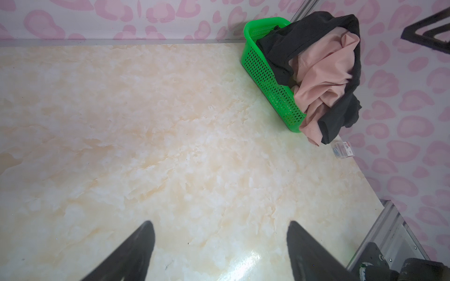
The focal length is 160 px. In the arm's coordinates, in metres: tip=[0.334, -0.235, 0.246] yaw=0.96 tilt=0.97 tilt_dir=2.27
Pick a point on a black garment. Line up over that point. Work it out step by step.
Black garment: at (291, 39)
Going straight down, the gripper lands at: (172, 225)
Gap right in the image ≈ 0.205 m
Gap up in the image ≈ 0.362 m
Image right, in the arm's axes = (cos(yaw), sin(yaw)) = (cos(0.96), sin(0.96)) = (0.574, 0.819)
Image up, in the arm's axes = (-sin(yaw), cos(yaw)) = (-0.819, 0.574)
Move = gap right × image right + gap up × image up = 0.205 × (0.574, 0.819) + 0.362 × (-0.819, 0.574) = (-0.179, 0.376) m
Goal = tip + move = (0.334, -0.235) + (-0.179, 0.376) = (0.155, 0.141) m
Distance to move = √((-0.179)² + 0.376²) = 0.416 m
Lined up before the move (within 0.02 m)? 0.416 ≥ 0.02, so no
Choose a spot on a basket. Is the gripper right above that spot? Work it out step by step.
Basket: at (279, 94)
Going straight down, the gripper lands at: (172, 225)
Gap right in the image ≈ 0.252 m
Gap up in the image ≈ 0.315 m
Image right, in the arm's axes = (cos(yaw), sin(yaw)) = (cos(0.96), sin(0.96)) = (0.574, 0.819)
Image up, in the arm's axes = (-sin(yaw), cos(yaw)) = (-0.819, 0.574)
Move = gap right × image right + gap up × image up = 0.252 × (0.574, 0.819) + 0.315 × (-0.819, 0.574) = (-0.113, 0.387) m
Goal = tip + move = (0.334, -0.235) + (-0.113, 0.387) = (0.221, 0.152) m
Distance to move = √((-0.113)² + 0.387²) = 0.403 m
Lined up (within 0.02 m)? 0.403 ≥ 0.02, so no
